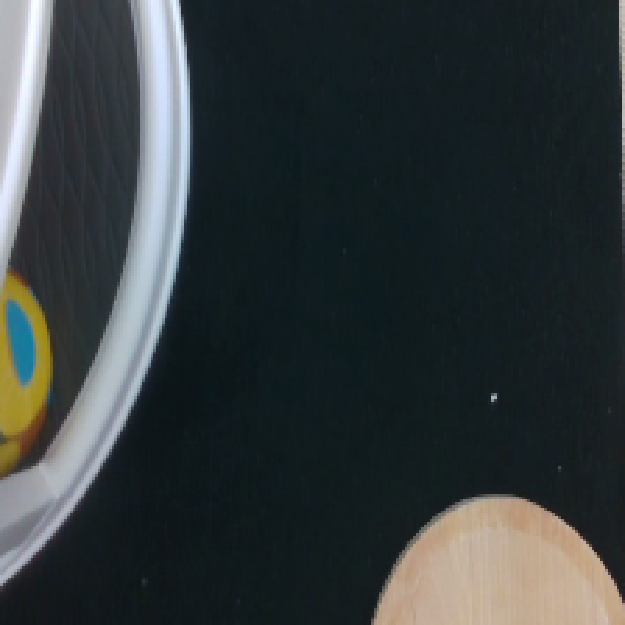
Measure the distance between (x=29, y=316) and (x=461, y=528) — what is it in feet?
0.634

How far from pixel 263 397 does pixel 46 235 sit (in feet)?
0.342

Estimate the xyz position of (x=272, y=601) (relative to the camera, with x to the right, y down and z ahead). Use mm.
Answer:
(-22, 85, 303)

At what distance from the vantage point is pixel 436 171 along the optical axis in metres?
0.305

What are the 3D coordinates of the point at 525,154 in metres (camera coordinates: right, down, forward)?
(0.090, -0.047, 0.305)

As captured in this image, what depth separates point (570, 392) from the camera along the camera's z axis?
304mm

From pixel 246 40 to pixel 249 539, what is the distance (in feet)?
0.485

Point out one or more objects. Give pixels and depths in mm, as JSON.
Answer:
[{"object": "wooden disc", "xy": [503, 573], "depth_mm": 303}]

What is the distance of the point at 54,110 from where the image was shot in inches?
11.74

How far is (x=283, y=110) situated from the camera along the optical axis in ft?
1.001

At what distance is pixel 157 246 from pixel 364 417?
0.102 metres

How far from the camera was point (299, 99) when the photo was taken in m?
0.305

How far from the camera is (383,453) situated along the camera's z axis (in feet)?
0.997

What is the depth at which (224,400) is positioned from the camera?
0.305 meters

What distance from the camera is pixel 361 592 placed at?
30.3 centimetres
